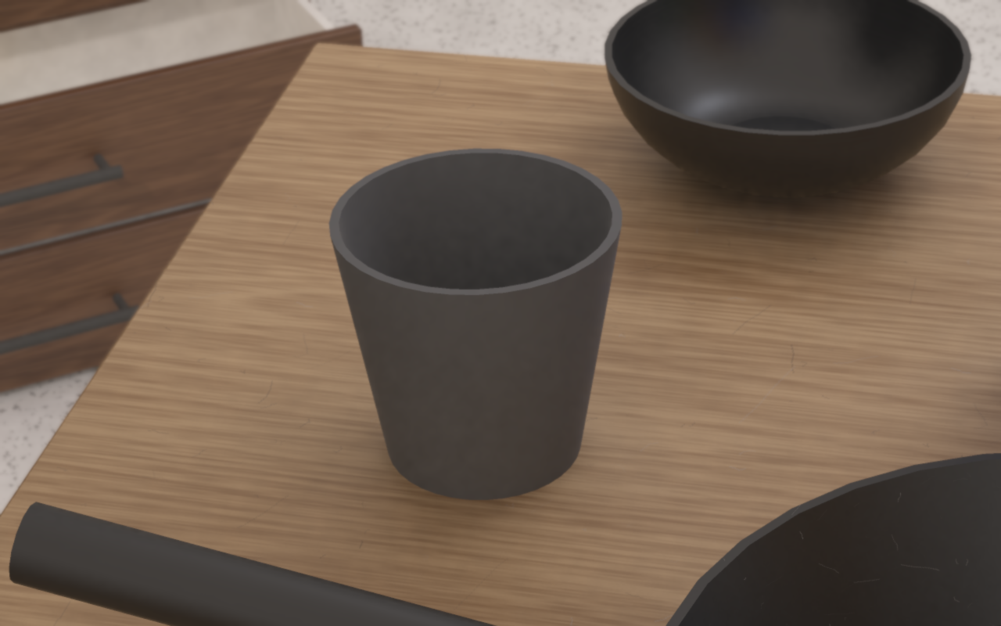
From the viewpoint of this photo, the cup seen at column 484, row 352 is 71 centimetres away.
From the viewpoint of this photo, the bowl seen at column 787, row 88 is 96 centimetres away.
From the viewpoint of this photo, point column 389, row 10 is 261 centimetres away.
